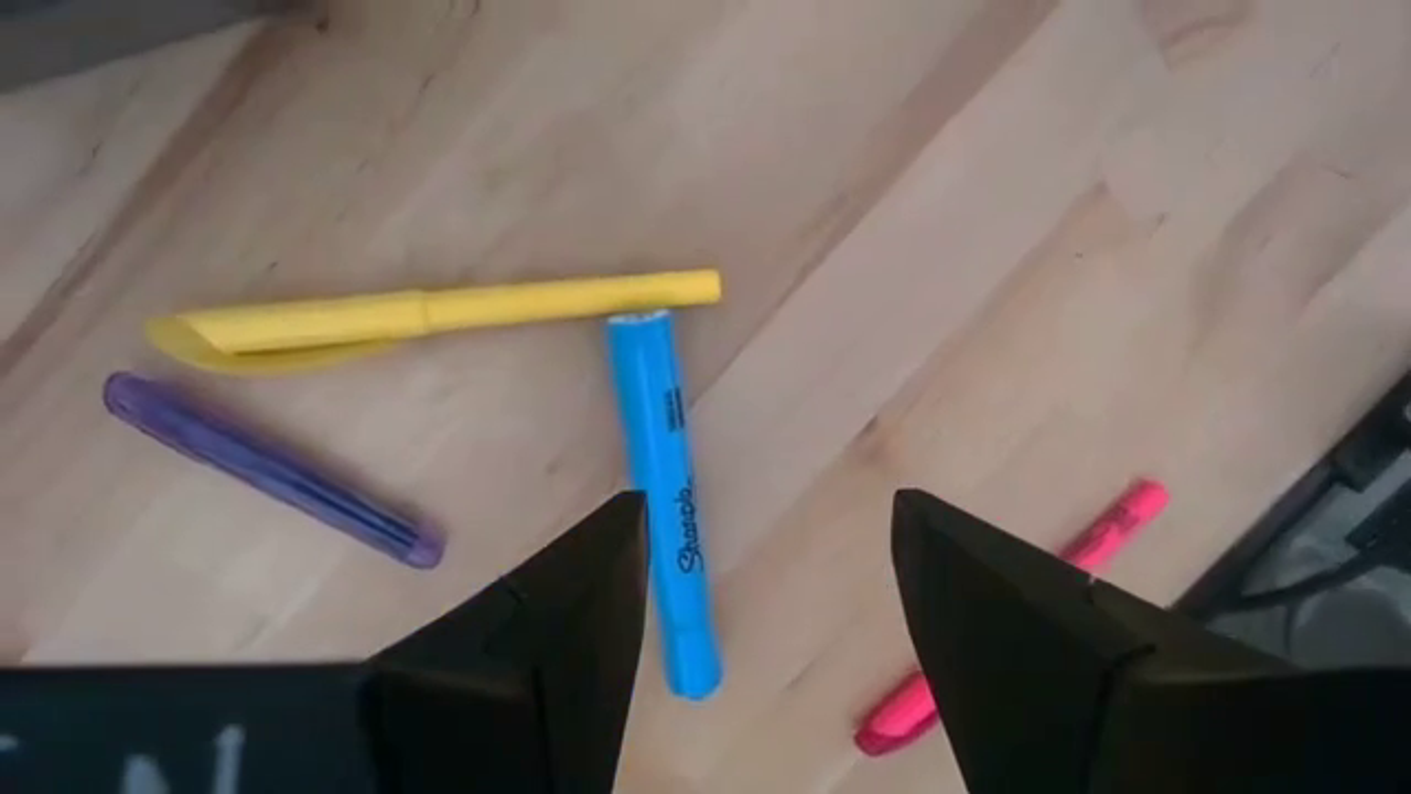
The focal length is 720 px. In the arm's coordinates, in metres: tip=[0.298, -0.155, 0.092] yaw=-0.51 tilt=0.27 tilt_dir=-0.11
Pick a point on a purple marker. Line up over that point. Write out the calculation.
Purple marker: pixel (144, 400)
Where the gripper would land: (671, 402)
Gap right in the picture ≈ -0.128 m
Gap up in the picture ≈ 0.004 m
Picture right, in the arm's axes = (cos(yaw), sin(yaw)) = (cos(-0.51), sin(-0.51)) = (0.873, -0.488)
Picture up, in the arm's axes = (-sin(yaw), cos(yaw)) = (0.488, 0.873)
Move = gap right × picture right + gap up × picture up = -0.128 × (0.873, -0.488) + 0.004 × (0.488, 0.873) = (-0.110, 0.066) m
Goal = tip + move = (0.298, -0.155) + (-0.110, 0.066) = (0.188, -0.089) m
Distance to move = √((-0.110)² + 0.066²) = 0.128 m
Lined up before the move (within 0.02 m)? 0.128 ≥ 0.02, so no
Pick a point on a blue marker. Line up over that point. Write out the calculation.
Blue marker: pixel (640, 331)
Where the gripper would land: (671, 402)
Gap right in the picture ≈ -0.007 m
Gap up in the picture ≈ 0.019 m
Picture right, in the arm's axes = (cos(yaw), sin(yaw)) = (cos(-0.51), sin(-0.51)) = (0.873, -0.488)
Picture up, in the arm's axes = (-sin(yaw), cos(yaw)) = (0.488, 0.873)
Move = gap right × picture right + gap up × picture up = -0.007 × (0.873, -0.488) + 0.019 × (0.488, 0.873) = (0.003, 0.020) m
Goal = tip + move = (0.298, -0.155) + (0.003, 0.020) = (0.301, -0.135) m
Distance to move = √(0.003² + 0.020²) = 0.02022 m
Lined up before the move (within 0.02 m)? 0.02022 ≥ 0.02, so no
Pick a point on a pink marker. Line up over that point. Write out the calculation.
Pink marker: pixel (905, 715)
Where the gripper would land: (671, 402)
Gap right in the picture ≈ 0.084 m
Gap up in the picture ≈ -0.121 m
Picture right, in the arm's axes = (cos(yaw), sin(yaw)) = (cos(-0.51), sin(-0.51)) = (0.873, -0.488)
Picture up, in the arm's axes = (-sin(yaw), cos(yaw)) = (0.488, 0.873)
Move = gap right × picture right + gap up × picture up = 0.084 × (0.873, -0.488) + (-0.121) × (0.488, 0.873) = (0.014, -0.147) m
Goal = tip + move = (0.298, -0.155) + (0.014, -0.147) = (0.312, -0.302) m
Distance to move = √(0.014² + (-0.147)²) = 0.148 m
Lined up before the move (within 0.02 m)? 0.148 ≥ 0.02, so no
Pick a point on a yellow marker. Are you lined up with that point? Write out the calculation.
Yellow marker: pixel (300, 334)
Where the gripper would land: (671, 402)
Gap right in the picture ≈ -0.090 m
Gap up in the picture ≈ 0.020 m
Picture right, in the arm's axes = (cos(yaw), sin(yaw)) = (cos(-0.51), sin(-0.51)) = (0.873, -0.488)
Picture up, in the arm's axes = (-sin(yaw), cos(yaw)) = (0.488, 0.873)
Move = gap right × picture right + gap up × picture up = -0.090 × (0.873, -0.488) + 0.020 × (0.488, 0.873) = (-0.069, 0.061) m
Goal = tip + move = (0.298, -0.155) + (-0.069, 0.061) = (0.229, -0.094) m
Distance to move = √((-0.069)² + 0.061²) = 0.092 m
Lined up (within 0.02 m)? 0.092 ≥ 0.02, so no
